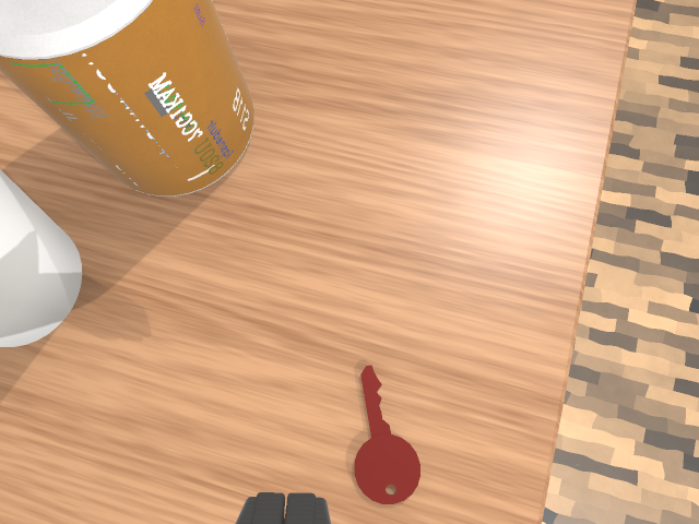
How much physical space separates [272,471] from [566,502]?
2.962ft

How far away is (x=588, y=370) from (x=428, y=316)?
0.896 m

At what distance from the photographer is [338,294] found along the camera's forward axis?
24.3cm

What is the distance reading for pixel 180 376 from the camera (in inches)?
9.35

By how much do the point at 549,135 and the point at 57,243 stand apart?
21.2 cm

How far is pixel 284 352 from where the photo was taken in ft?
0.779

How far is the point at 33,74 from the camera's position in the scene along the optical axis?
166mm

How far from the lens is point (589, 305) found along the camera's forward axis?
106.0 centimetres

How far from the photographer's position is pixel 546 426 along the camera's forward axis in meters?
0.224

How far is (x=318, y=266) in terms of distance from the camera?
0.247 meters

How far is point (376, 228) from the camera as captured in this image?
0.819 ft

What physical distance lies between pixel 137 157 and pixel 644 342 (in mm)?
1032

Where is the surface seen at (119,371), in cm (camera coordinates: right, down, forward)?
(-9.6, 4.6, 23.9)

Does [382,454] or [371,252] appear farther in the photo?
[371,252]

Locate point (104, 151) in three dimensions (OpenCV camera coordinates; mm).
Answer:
(-92, -42, 214)
